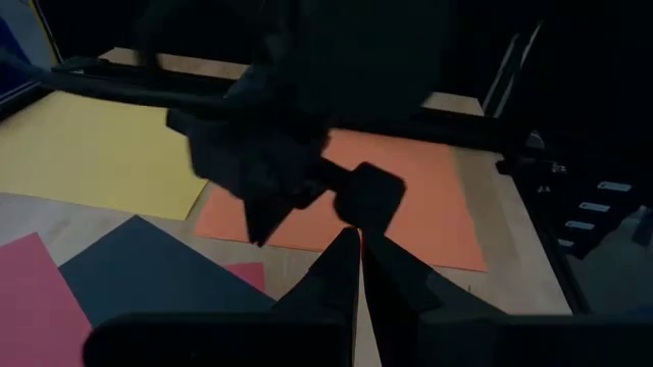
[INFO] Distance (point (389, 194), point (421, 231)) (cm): 16.6
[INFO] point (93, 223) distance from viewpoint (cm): 34.0
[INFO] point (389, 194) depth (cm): 22.7
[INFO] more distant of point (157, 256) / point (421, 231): point (421, 231)
